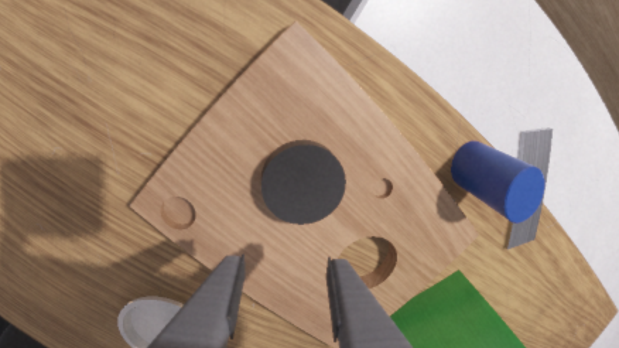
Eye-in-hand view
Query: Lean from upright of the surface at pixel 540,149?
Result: 90°
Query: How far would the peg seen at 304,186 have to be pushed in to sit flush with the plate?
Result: 0.3 inches
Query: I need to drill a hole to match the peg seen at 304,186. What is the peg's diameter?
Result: 1.3 inches
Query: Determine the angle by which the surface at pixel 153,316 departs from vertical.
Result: 90°
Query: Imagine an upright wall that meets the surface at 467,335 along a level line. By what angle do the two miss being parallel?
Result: 0°
